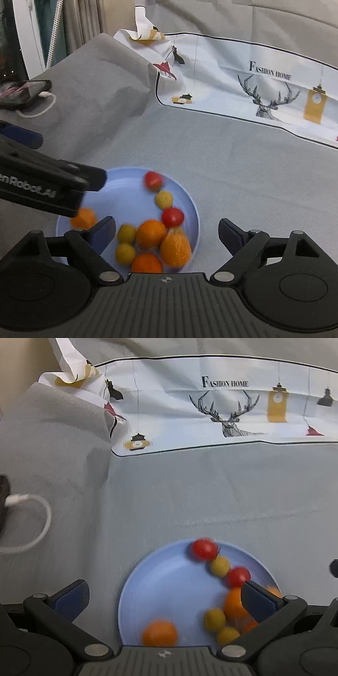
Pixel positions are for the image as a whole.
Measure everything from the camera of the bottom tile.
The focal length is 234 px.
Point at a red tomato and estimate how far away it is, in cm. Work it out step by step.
Location: (204, 549)
Edges: (190, 550), (218, 550)
Span in pixels = 218 - 190 = 28 px
True span ~ 3.6 cm
Distance from the camera = focal length * true span / span in pixels = 234 * 3.6 / 28 = 30.1 cm
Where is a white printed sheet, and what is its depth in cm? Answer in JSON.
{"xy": [252, 410], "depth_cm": 53.3}
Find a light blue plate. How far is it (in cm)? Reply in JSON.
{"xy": [161, 589], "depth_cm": 27.6}
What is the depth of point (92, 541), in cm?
29.6
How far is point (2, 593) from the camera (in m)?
0.148
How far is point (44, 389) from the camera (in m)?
0.257
